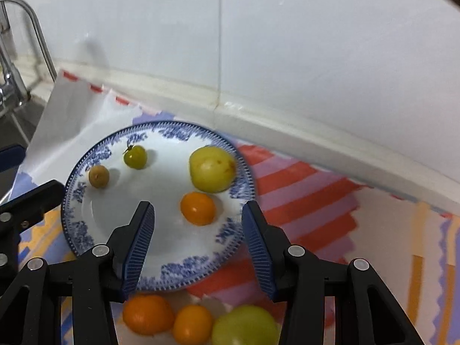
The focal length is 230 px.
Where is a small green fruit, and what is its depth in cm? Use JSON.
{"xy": [135, 156], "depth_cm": 26.2}
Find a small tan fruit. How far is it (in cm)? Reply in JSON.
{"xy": [99, 176], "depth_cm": 24.6}
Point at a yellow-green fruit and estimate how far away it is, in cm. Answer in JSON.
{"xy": [211, 170], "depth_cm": 21.9}
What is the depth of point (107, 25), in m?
0.294
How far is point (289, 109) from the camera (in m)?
0.250
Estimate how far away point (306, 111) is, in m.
0.239
